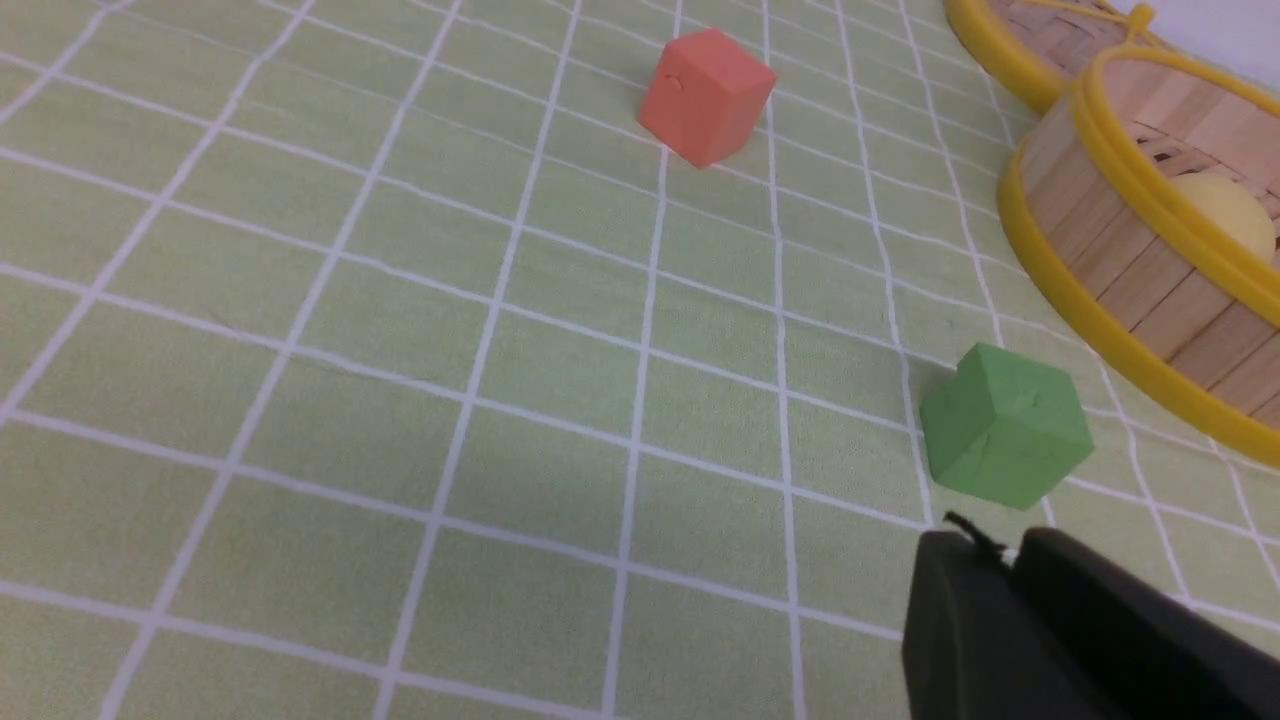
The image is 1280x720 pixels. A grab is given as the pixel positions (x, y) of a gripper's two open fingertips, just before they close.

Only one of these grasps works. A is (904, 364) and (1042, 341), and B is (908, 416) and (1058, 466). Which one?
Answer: B

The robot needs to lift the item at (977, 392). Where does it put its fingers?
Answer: [[907, 416], [1066, 513]]

